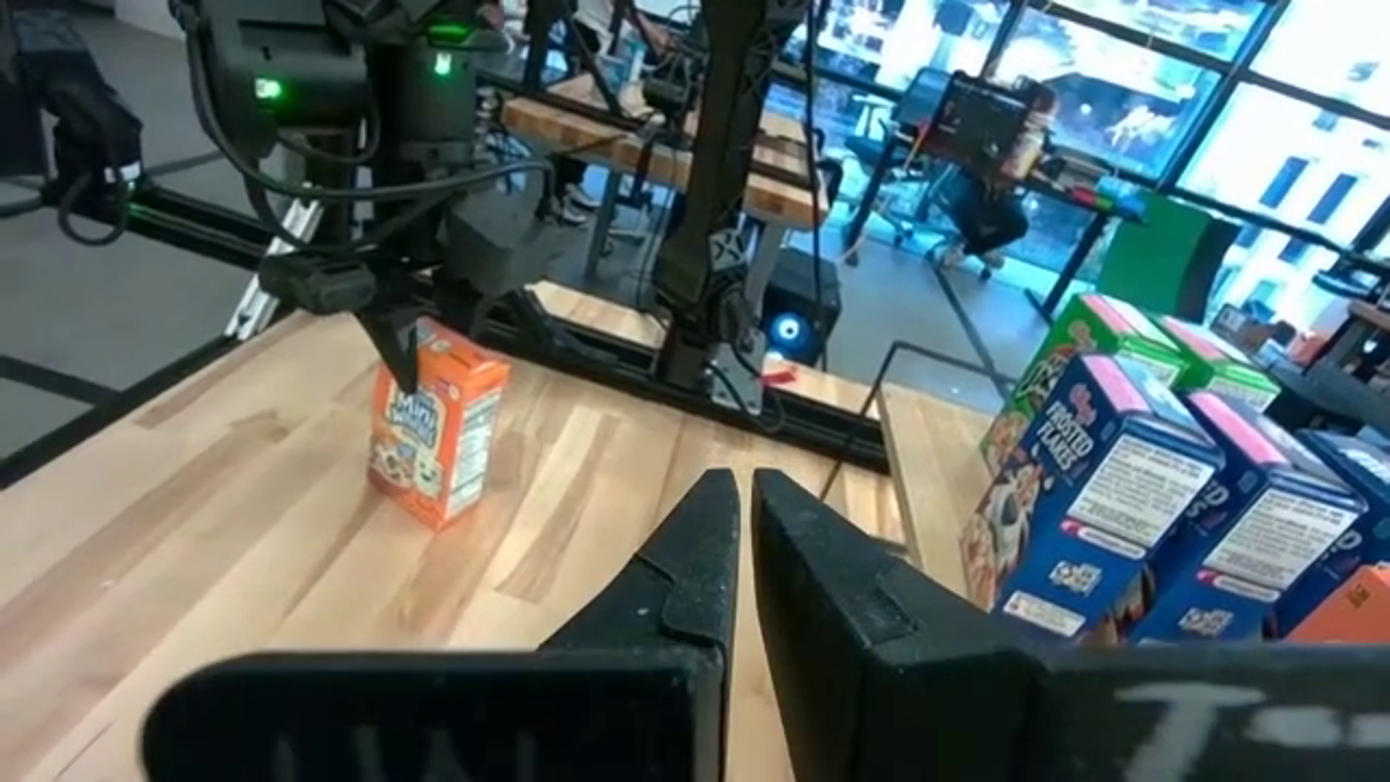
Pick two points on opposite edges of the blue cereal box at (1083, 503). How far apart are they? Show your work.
Real span: about 7.8 cm
Endpoints: (1013, 450), (1148, 552)
Span in pixels = sqrt((1148 - 1013)^2 + (552 - 450)^2) = 169 px
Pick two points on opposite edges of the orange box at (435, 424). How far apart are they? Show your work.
Real span: about 8.2 cm
Endpoints: (371, 410), (492, 437)
Span in pixels = sqrt((492 - 371)^2 + (437 - 410)^2) = 124 px
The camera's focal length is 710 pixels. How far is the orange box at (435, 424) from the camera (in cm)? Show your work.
Depth = focal length * real span / span in pixels = 710 * 8.2 / 124 = 47.0 cm
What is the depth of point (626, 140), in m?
1.779
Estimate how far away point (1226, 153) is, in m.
4.126
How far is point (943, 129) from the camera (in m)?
4.278
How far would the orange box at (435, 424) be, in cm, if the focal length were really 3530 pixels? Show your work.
Depth = focal length * real span / span in pixels = 3530 * 8.2 / 124 = 233.4 cm
